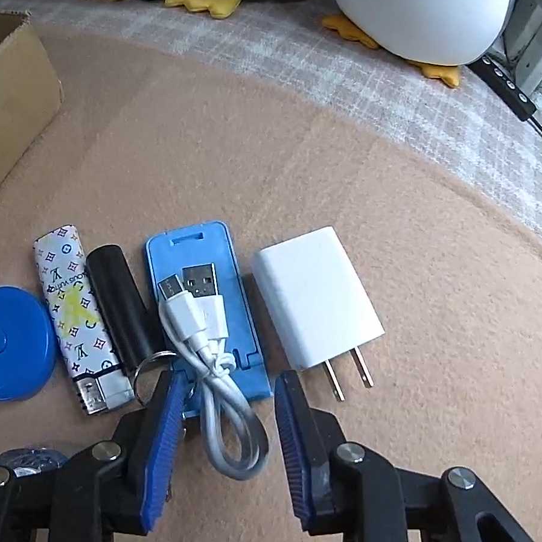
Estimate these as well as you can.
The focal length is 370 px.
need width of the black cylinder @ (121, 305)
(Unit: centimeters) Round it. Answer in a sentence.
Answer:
The real-world width of the black cylinder @ (121, 305) is close to 2 centimeters.
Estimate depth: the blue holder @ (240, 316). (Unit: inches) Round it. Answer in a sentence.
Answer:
Measured from the camera, the blue holder @ (240, 316) is 6 inches away.
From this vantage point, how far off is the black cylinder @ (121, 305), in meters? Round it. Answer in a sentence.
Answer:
The black cylinder @ (121, 305) sits 0.14 meters from the camera.
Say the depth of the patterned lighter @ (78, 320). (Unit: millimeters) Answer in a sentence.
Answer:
In camera coordinates, the patterned lighter @ (78, 320) has a depth of 141 millimeters.
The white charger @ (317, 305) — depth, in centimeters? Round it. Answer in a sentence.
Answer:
The white charger @ (317, 305) is at a depth of 13 centimeters.
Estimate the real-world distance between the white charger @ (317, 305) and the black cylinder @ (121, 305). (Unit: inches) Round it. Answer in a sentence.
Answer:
Taking depth into account, the white charger @ (317, 305) and the black cylinder @ (121, 305) are 3 inches apart.
